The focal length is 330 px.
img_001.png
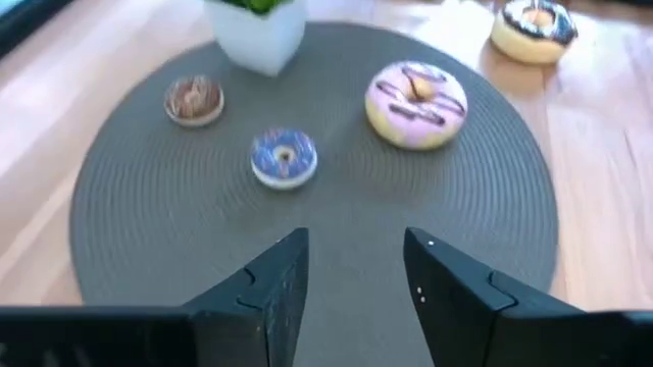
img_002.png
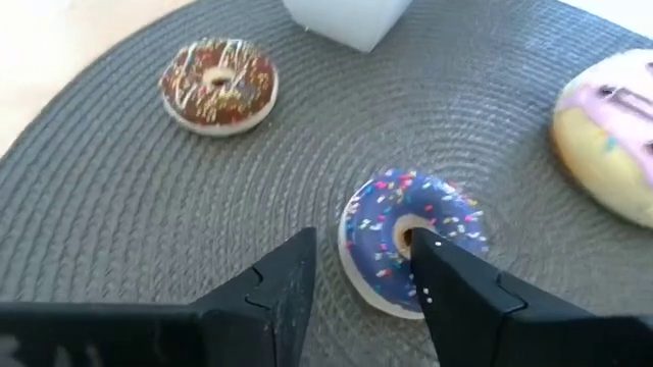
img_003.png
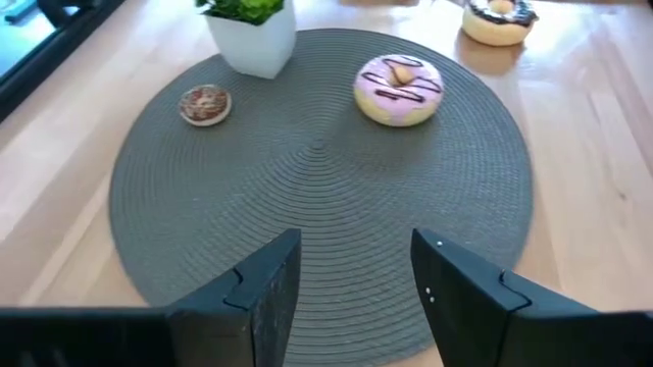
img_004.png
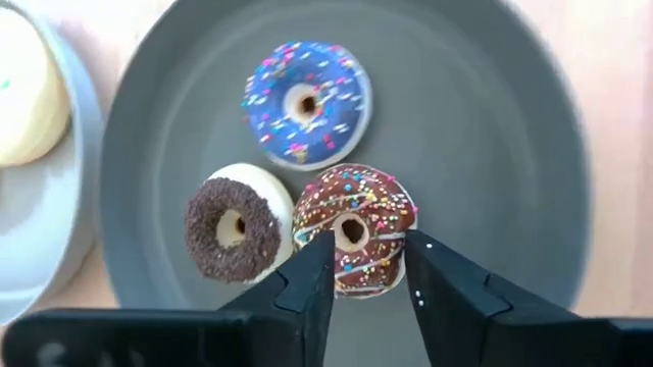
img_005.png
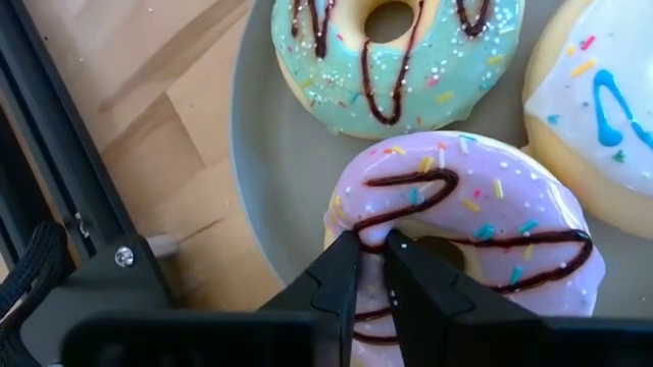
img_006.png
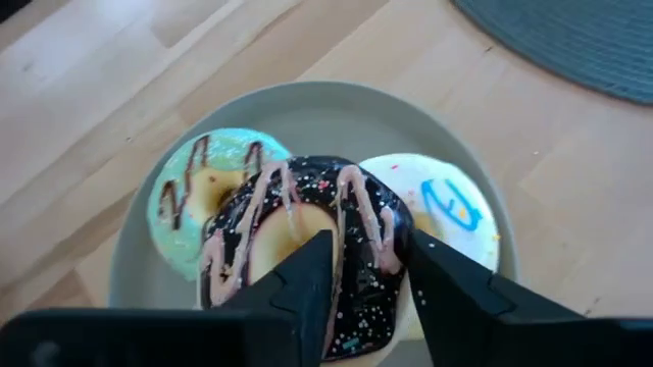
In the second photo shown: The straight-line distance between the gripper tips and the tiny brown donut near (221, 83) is 4 inches.
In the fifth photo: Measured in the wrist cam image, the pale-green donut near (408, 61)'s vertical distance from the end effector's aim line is 2 inches up.
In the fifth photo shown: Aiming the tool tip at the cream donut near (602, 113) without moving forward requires 2 inches to the right and 2 inches up.
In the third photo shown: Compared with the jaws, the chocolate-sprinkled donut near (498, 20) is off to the right.
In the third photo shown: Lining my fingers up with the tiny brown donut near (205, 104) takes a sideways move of 5 inches to the left.
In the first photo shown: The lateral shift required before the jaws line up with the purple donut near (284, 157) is 2 inches to the left.
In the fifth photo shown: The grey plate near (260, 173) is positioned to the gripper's left.
